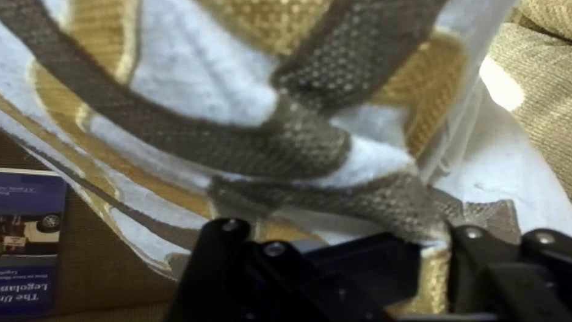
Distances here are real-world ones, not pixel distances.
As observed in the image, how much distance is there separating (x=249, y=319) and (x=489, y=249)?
6.6cm

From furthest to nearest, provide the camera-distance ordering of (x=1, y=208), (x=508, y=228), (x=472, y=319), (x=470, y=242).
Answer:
(x=1, y=208) → (x=508, y=228) → (x=470, y=242) → (x=472, y=319)

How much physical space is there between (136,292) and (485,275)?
70.7 centimetres

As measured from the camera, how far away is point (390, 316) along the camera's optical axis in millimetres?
84

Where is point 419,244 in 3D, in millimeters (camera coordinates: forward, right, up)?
(123, 37, -24)

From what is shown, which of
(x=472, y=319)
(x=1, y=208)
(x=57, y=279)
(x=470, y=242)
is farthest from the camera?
(x=57, y=279)

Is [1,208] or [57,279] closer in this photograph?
[1,208]

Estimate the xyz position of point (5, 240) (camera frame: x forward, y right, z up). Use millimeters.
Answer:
(603, -357, -102)

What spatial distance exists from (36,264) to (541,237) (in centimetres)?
67.0

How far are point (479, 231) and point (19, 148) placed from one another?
571 millimetres

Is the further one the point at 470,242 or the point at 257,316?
the point at 470,242

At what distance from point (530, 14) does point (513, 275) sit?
0.420 m

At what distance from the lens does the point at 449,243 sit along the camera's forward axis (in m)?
0.129

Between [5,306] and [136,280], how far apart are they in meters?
0.169

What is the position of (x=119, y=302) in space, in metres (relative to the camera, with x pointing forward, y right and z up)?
(0.722, -0.259, -0.222)

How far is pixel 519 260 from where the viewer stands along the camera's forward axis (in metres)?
0.112

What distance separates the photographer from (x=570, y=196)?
387mm

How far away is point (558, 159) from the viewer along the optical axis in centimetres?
39.4

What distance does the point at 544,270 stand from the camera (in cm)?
10.3

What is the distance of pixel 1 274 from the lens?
24.57 inches

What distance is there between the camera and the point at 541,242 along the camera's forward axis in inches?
4.57

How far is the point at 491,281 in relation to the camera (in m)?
0.097
